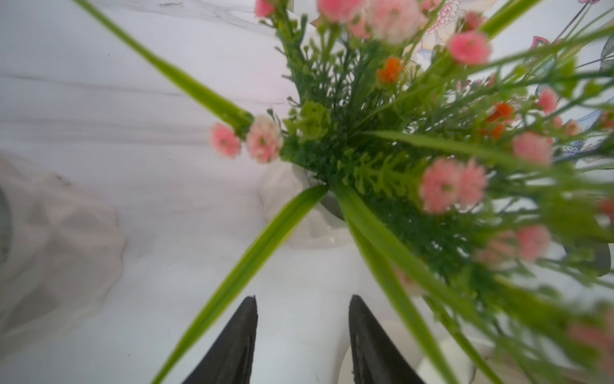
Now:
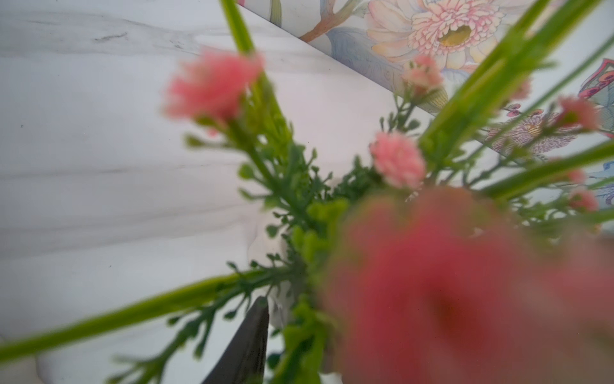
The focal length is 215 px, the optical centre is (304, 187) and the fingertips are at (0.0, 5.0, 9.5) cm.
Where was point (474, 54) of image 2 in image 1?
[441, 35]
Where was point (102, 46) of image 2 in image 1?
[165, 9]
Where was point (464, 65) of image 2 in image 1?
[434, 44]
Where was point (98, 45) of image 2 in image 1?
[162, 9]
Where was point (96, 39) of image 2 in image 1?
[160, 4]
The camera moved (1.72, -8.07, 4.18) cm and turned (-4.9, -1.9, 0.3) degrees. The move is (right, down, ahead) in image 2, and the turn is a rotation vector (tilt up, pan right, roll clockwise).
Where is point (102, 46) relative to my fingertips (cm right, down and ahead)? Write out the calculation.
In image 1: (165, 9)
Lens distortion: small, but non-square pixels can throw off triangulation
Estimated depth ≈ 15.2 cm
Right of the camera ≈ -14.3 cm
Down from the camera ≈ -9.3 cm
From the fingertips = (right, down, depth) − fingertips = (-14.3, -9.3, 15.2) − (0.0, 5.0, 9.5) = (-14.3, -14.3, 5.7) cm
If I closed now, would that point be between the fingertips? no
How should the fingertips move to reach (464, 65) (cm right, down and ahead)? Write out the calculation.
In image 1: (434, 44)
Lens distortion: small, but non-square pixels can throw off triangulation
Estimated depth ≈ 20.6 cm
Right of the camera ≈ 15.4 cm
Down from the camera ≈ -11.0 cm
From the fingertips = (right, down, depth) − fingertips = (15.4, -11.0, 20.6) − (0.0, 5.0, 9.5) = (15.4, -16.0, 11.1) cm
If I closed now, would that point be between the fingertips? no
